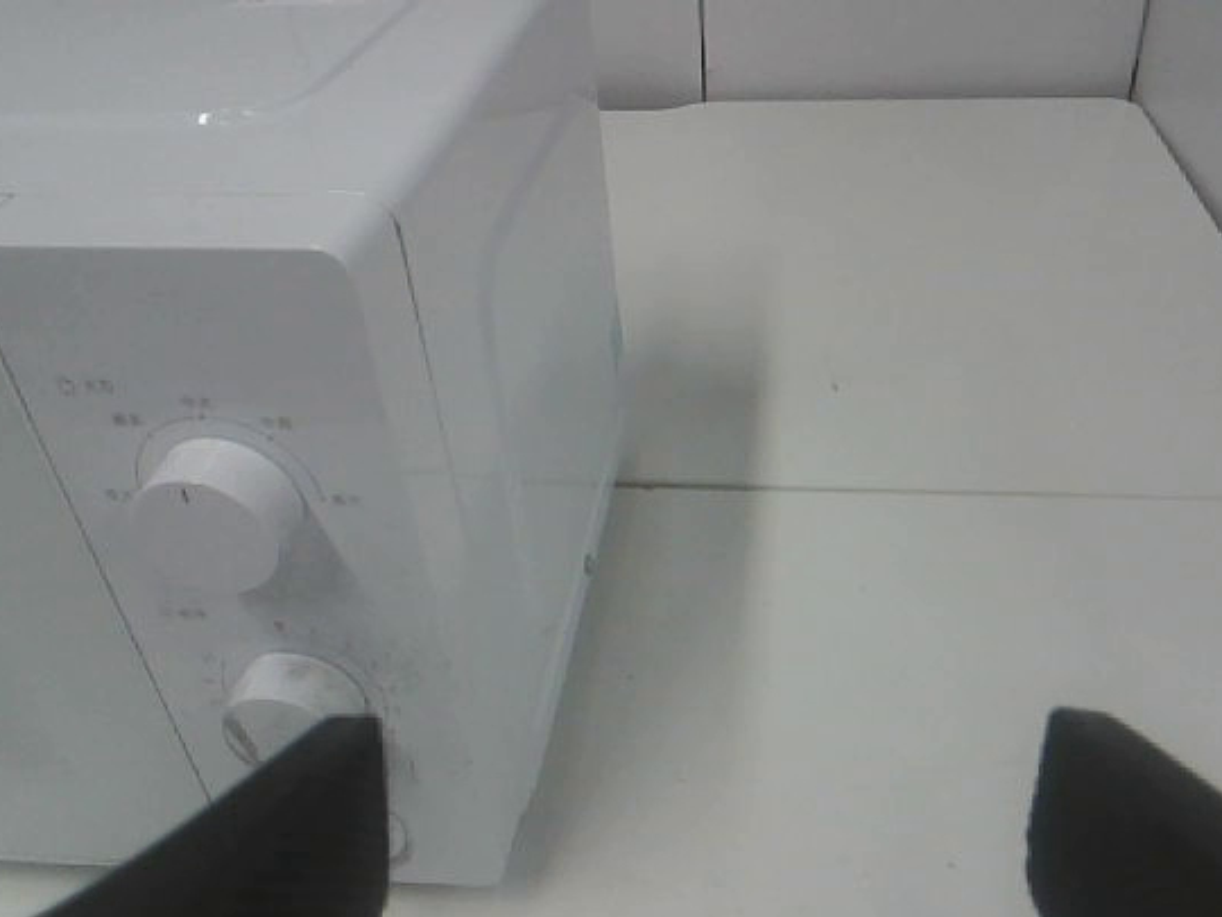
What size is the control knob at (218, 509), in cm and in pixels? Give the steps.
Actual span ~ 4.1 cm
Edges: (177, 583), (253, 450)
Apparent span = sqrt((253 - 177)**2 + (583 - 450)**2) = 153 px
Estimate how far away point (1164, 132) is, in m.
0.96
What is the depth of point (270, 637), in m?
0.33
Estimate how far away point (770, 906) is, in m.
0.40
